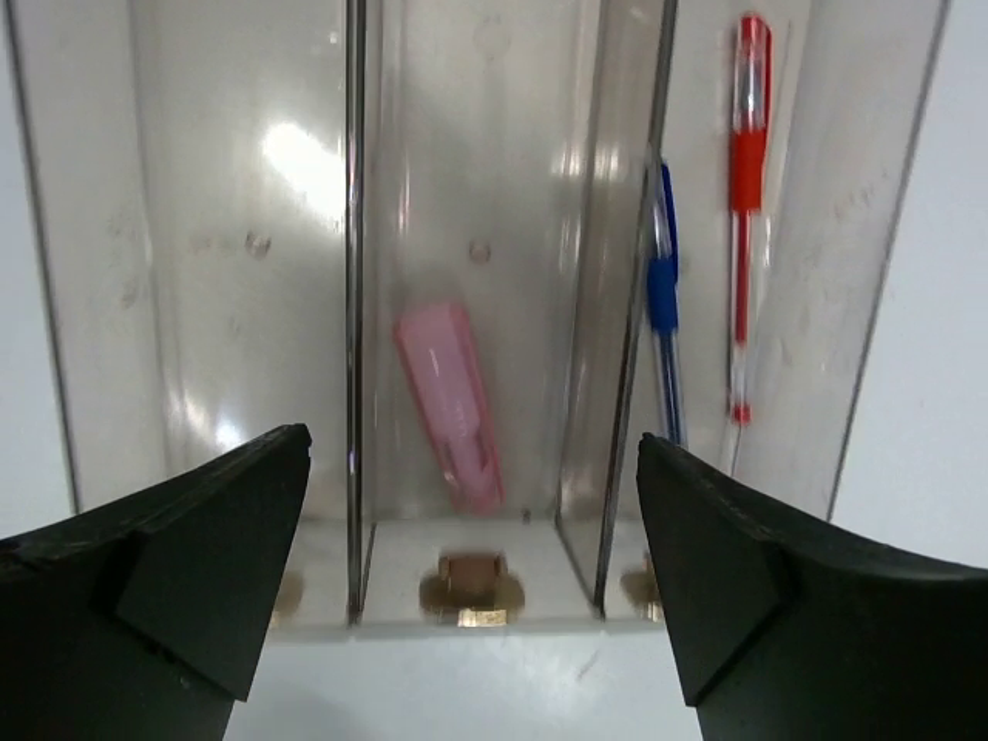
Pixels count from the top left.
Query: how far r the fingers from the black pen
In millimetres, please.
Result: not found
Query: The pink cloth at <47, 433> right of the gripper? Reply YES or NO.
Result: no pink cloth in this image
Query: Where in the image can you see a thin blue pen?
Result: <663, 294>
